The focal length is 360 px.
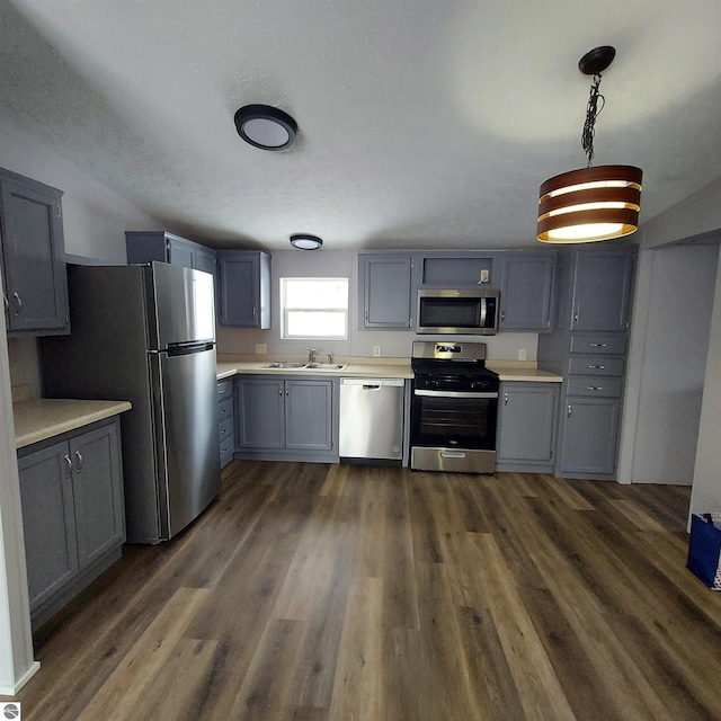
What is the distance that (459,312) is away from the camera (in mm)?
3615

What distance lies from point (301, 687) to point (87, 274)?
228 centimetres

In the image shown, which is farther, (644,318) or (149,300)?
(644,318)

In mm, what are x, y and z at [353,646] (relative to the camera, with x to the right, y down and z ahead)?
(-31, 1218, 1550)

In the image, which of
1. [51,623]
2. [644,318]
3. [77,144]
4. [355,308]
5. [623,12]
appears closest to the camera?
[623,12]

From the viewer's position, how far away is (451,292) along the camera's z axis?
3545mm

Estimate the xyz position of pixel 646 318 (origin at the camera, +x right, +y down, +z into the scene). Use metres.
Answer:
(2.40, -0.36, 3.06)

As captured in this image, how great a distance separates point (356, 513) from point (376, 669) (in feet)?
3.92

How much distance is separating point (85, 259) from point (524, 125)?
9.18ft

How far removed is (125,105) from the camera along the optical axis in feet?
6.36

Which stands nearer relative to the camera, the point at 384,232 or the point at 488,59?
the point at 488,59

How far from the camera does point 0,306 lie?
1.26 metres

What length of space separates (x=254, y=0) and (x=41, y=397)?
2.33m

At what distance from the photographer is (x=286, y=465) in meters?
3.47

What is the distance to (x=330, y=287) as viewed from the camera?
3955 millimetres

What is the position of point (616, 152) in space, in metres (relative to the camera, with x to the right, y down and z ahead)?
(1.52, -1.23, 2.15)

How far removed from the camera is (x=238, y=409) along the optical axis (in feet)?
11.5

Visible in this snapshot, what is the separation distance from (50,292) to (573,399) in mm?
3819

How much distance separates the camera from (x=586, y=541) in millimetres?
2338

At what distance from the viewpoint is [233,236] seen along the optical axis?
3.46 meters

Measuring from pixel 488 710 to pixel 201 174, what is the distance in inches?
126

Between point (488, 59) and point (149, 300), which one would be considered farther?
point (149, 300)

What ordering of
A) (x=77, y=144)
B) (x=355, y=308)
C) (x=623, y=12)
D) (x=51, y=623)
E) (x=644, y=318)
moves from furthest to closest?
(x=355, y=308) > (x=644, y=318) > (x=77, y=144) > (x=51, y=623) > (x=623, y=12)
